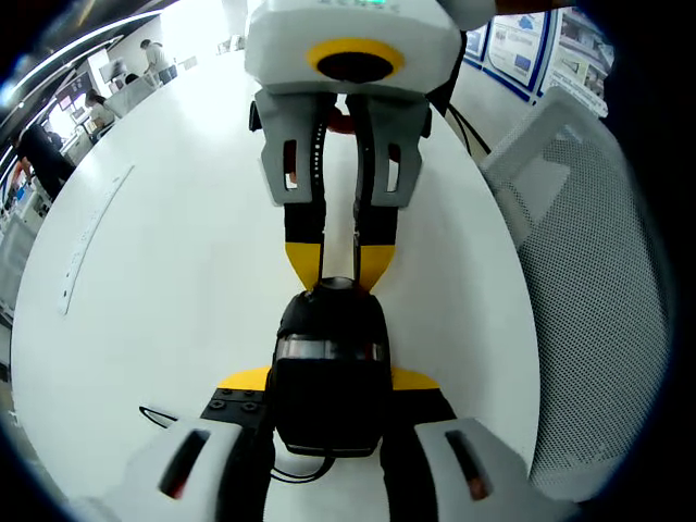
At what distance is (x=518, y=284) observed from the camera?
0.175 meters

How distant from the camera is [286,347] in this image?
7.4 centimetres

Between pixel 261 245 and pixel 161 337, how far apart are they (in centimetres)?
12.2

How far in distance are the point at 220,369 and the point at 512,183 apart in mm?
377

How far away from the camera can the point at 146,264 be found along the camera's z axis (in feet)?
0.574

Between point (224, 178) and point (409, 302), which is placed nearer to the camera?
point (409, 302)

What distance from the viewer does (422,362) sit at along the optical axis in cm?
14.5

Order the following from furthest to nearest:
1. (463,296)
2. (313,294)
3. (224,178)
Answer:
1. (224,178)
2. (463,296)
3. (313,294)

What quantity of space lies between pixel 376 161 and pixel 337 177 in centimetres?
12.4

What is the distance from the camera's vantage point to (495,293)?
17.0 centimetres

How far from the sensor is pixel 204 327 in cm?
15.1

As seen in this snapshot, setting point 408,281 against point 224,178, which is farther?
point 224,178

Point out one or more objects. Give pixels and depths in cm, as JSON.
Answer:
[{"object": "black tape measure", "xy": [327, 376], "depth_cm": 6.8}]

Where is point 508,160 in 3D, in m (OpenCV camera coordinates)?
(0.223, -0.137, 0.216)

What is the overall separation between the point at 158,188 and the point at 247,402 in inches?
12.12

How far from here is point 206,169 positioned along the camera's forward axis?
0.241m

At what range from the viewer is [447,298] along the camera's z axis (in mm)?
168

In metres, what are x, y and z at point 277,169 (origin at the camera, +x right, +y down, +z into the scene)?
(-0.032, -0.051, 0.112)
